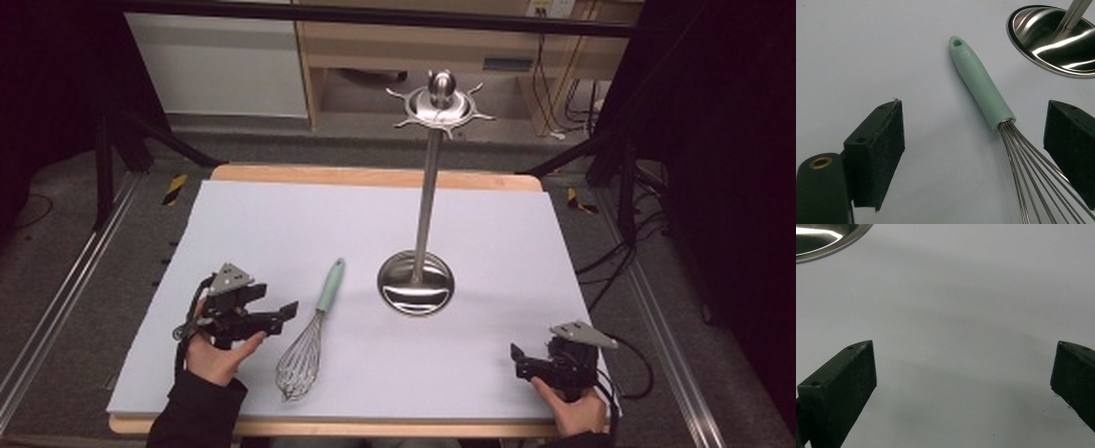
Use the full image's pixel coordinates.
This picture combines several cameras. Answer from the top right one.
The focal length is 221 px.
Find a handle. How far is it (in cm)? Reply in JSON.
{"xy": [979, 84], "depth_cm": 20.2}
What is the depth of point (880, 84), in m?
0.22
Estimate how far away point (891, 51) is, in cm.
24.4
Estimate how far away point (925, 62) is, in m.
0.24
